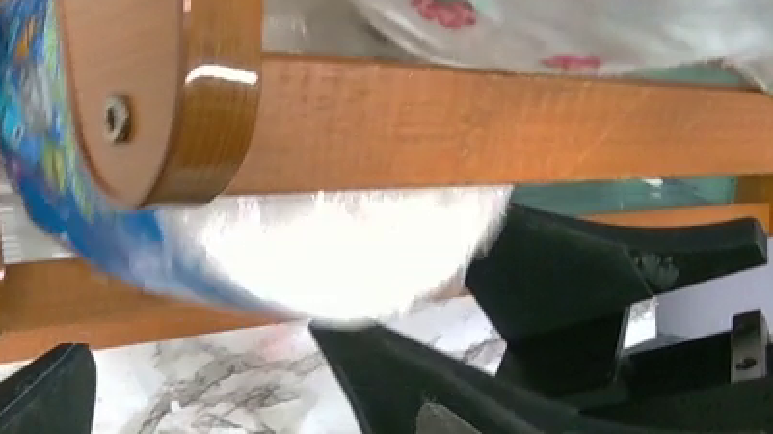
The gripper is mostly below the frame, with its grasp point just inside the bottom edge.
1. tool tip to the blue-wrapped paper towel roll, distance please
About 38 millimeters.
